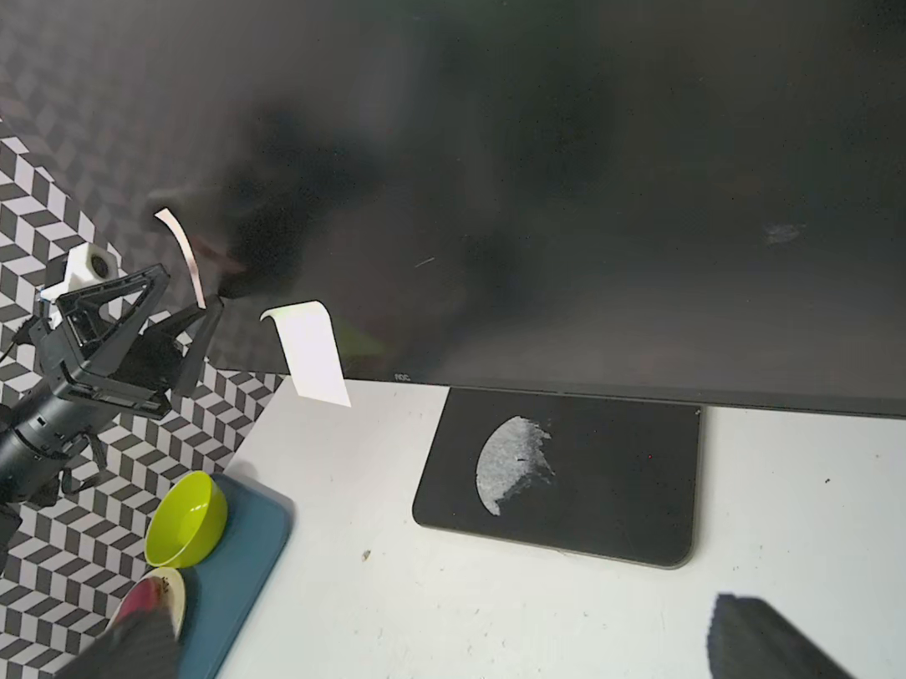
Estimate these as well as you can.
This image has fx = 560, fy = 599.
[request] Horizontally speaking, is the sticky note @ (301, 321) right of the tool tip? (yes/no)
[reply] No.
[request] find the forward offset of the sticky note @ (301, 321) from the fingertips along the tool axis
[reply] The fingertips would draw level with the sticky note @ (301, 321) after a forward move of 26.7 centimeters.
